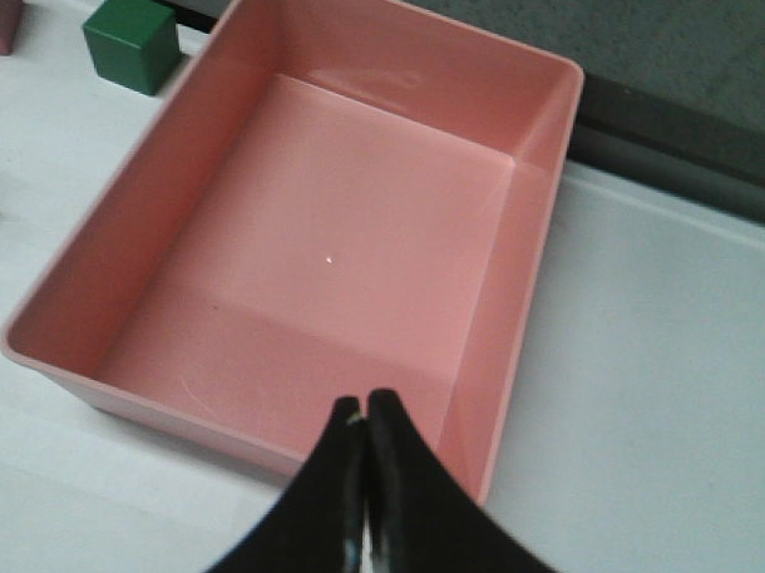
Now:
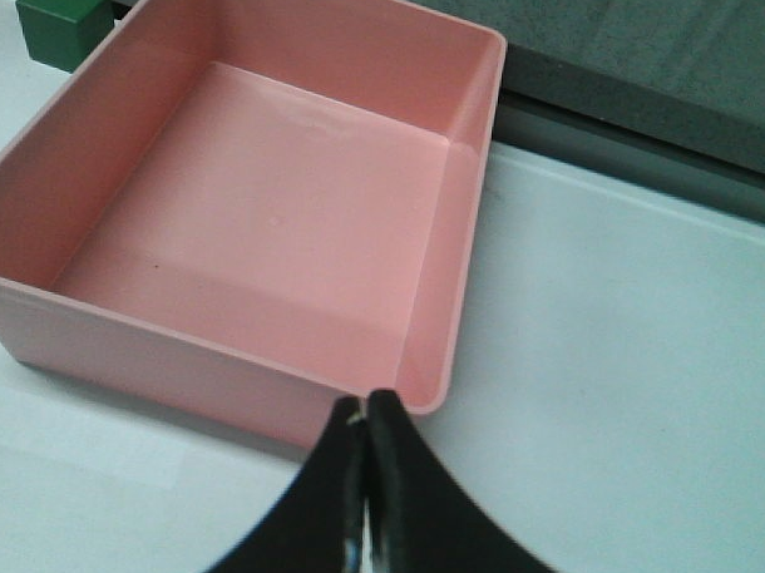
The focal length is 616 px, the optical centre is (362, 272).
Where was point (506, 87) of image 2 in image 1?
[581, 113]
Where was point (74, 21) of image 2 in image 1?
[139, 47]
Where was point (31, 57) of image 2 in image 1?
[99, 75]
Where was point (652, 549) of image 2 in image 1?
out of view
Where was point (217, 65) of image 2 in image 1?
[281, 78]
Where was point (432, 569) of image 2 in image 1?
on the gripper
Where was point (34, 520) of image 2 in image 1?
[106, 561]
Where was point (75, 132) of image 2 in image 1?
[141, 190]
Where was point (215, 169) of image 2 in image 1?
[274, 199]
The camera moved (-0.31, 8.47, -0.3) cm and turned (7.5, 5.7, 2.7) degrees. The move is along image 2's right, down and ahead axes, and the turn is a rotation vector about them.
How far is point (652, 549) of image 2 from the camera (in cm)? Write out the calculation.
Same point in image 1: out of view, so can't triangulate
Depth: about 36.2 cm
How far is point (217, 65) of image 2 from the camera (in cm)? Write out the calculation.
Same point in image 1: (281, 78)
Lens distortion: small
Corrected for the turn = (281, 78) rotated by (-7.5, -5.7, -2.7) degrees = (214, 166)
Disparity in y = 166 - 65 = 101 px
Pixels from centre = 166 - 272 = -106 px
Depth = (focal length * move down - pixels from centre * move ahead) / disparity = (616 * 8.47 - (-106) * (-0.3)) / 101 = (5217.52 - 31.8) / 101 = 5185.72 / 101 = 51.3 cm
